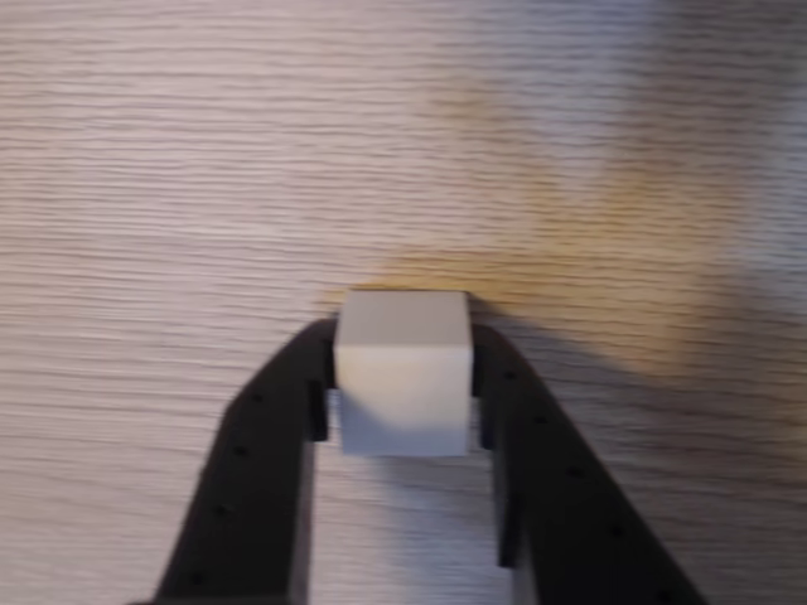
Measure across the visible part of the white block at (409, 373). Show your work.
Actual span ≈ 2.8 cm
Opposite edges: (334, 372), (471, 374)
Apparent span = sqrt((471 - 334)^2 + (374 - 372)^2) = 137 px
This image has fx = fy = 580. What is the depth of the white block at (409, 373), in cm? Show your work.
Depth = focal length * actual span / apparent span = 580 * 2.8 / 137 = 11.9 cm
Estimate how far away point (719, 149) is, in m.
0.12
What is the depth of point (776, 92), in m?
0.11
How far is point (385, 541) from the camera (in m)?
0.15
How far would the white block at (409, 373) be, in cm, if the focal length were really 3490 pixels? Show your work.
Depth = focal length * actual span / apparent span = 3490 * 2.8 / 137 = 71.3 cm
